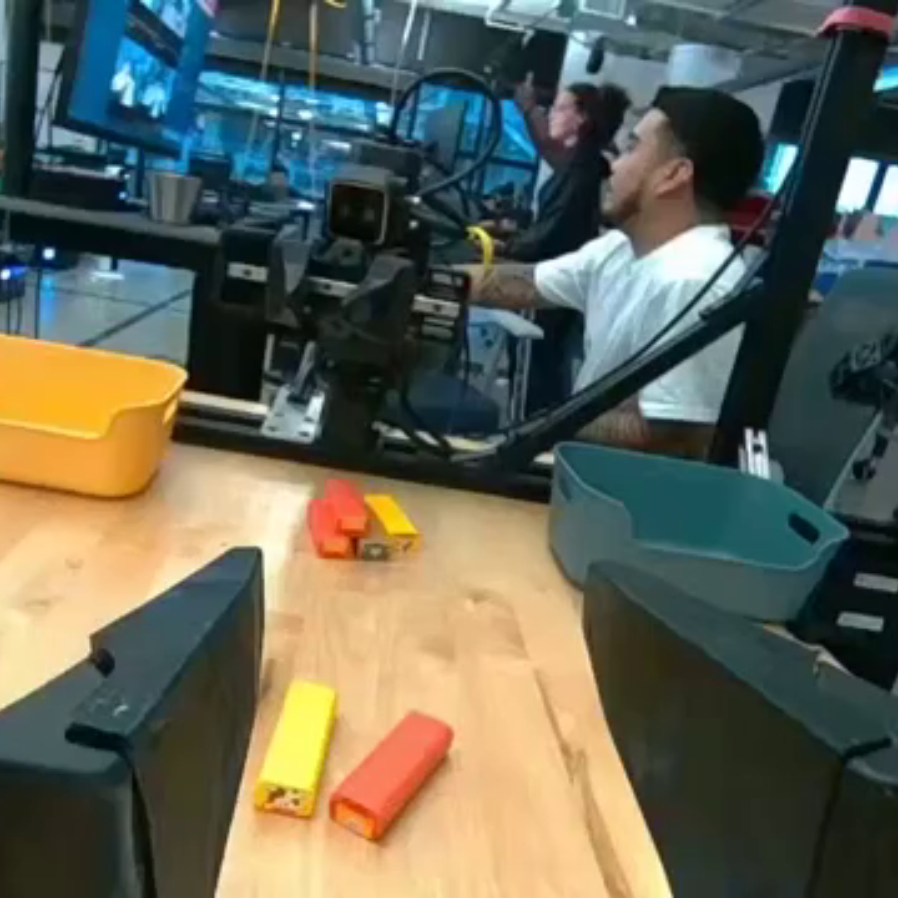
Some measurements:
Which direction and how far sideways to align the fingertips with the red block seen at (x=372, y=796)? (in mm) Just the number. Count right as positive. -10
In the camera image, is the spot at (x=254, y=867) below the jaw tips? yes
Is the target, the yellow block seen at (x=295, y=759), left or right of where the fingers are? left
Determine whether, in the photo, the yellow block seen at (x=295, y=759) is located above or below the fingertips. below
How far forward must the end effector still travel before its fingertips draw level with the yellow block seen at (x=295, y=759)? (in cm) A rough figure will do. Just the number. 19
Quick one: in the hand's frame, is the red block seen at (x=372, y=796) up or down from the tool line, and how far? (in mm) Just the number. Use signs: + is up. -194
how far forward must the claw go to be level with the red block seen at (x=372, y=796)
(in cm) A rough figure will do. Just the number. 17
